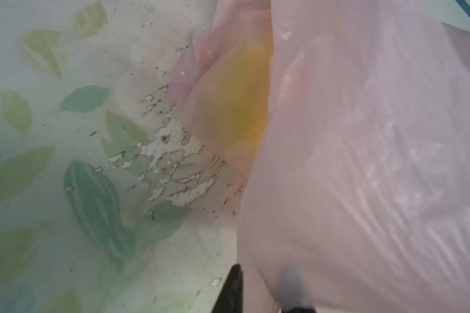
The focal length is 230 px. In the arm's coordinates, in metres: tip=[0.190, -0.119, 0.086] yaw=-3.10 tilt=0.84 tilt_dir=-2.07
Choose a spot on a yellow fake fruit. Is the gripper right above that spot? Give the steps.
Yellow fake fruit: pixel (236, 103)
Where the gripper would land: (258, 274)
Gap right in the image ≈ 0.005 m, after correcting for the viewing angle (in raw pixels, the point is left of the landing spot)
Gap up in the image ≈ 0.082 m
Image right, in the arm's axes = (cos(yaw), sin(yaw)) = (cos(-3.10), sin(-3.10)) = (-0.999, -0.042)
Image up, in the arm's axes = (-sin(yaw), cos(yaw)) = (0.042, -0.999)
Move = gap right * image right + gap up * image up = 0.005 * (-0.999, -0.042) + 0.082 * (0.042, -0.999) = (-0.002, -0.082) m
Target = tip + move = (0.190, -0.119) + (-0.002, -0.082) = (0.188, -0.201) m
Distance to move = sqrt((-0.002)^2 + (-0.082)^2) = 0.082 m
Lined up (within 0.02 m)? 0.082 >= 0.02, so no
